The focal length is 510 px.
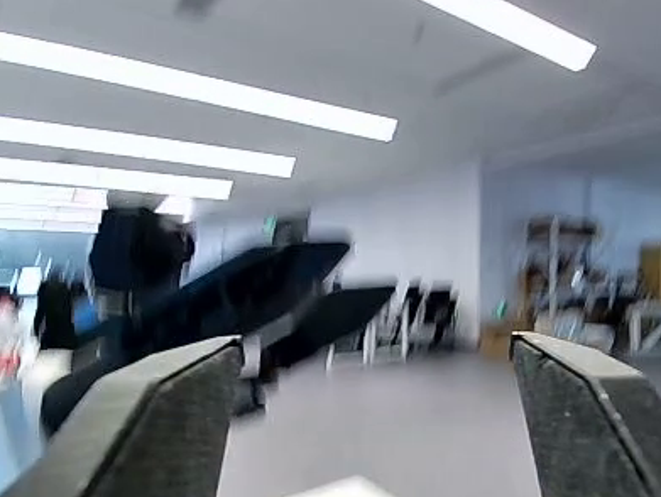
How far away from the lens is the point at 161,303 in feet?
0.680

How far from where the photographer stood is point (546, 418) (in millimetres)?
80

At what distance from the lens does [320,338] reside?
0.716ft

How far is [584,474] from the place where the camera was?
6.5 cm

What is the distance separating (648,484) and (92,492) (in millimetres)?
63

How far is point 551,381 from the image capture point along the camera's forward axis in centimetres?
7.9

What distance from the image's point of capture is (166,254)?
0.760 feet

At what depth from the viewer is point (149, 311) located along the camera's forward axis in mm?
206

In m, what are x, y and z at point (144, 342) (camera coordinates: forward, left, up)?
(0.201, 0.073, -0.037)

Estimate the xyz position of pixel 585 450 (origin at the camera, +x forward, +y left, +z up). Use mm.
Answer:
(65, -35, -28)

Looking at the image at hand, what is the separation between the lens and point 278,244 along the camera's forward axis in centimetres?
20.0

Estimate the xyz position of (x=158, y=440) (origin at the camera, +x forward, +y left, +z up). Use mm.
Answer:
(67, 23, -26)

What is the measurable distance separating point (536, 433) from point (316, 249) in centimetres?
12.3

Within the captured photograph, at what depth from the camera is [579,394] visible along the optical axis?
69mm
